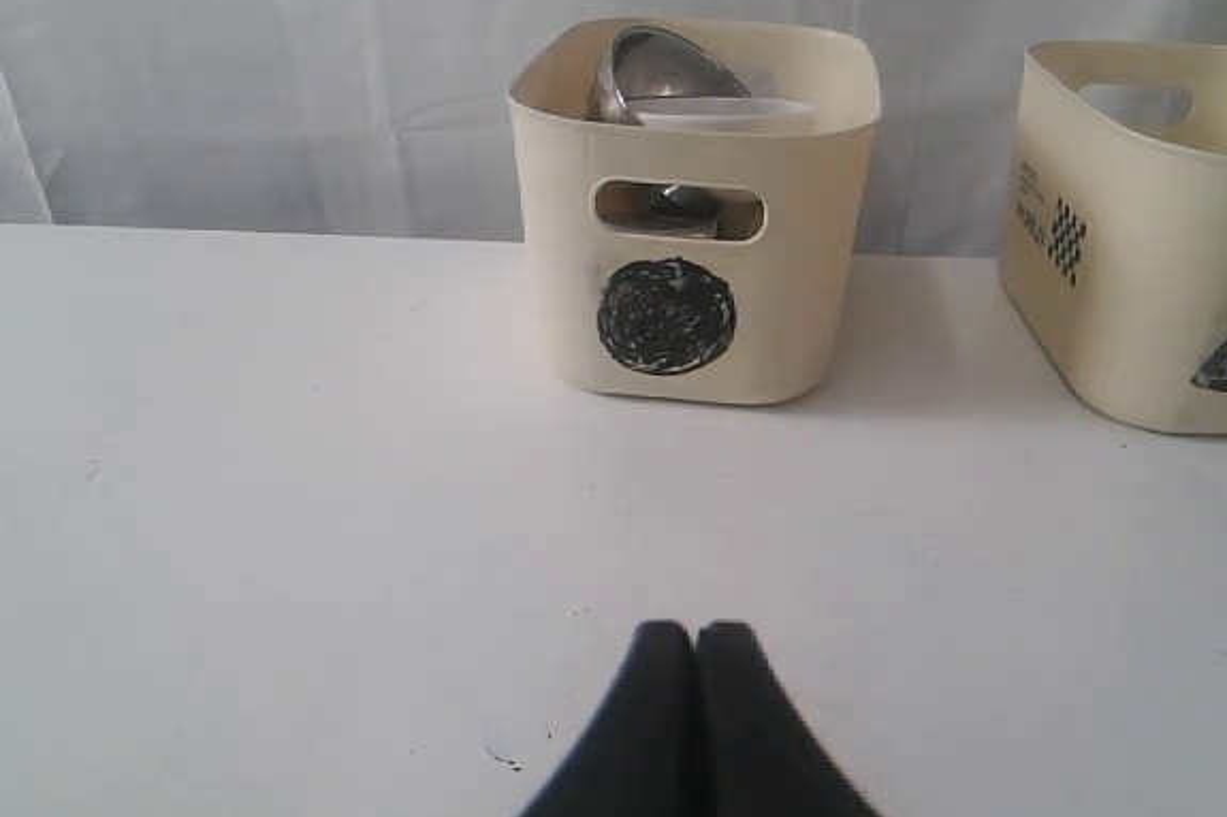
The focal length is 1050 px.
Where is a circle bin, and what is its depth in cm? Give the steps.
Location: (647, 310)
Opposite edges: (521, 199), (857, 220)
Size in pixels = √((857 − 521)² + (220 − 199)²) = 337 px
True size ≈ 18.1 cm
Depth = focal length × true size / size in pixels = 1050 × 18.1 / 337 = 56.4 cm
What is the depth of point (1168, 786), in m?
0.36
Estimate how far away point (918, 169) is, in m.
0.82
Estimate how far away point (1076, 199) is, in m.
0.61
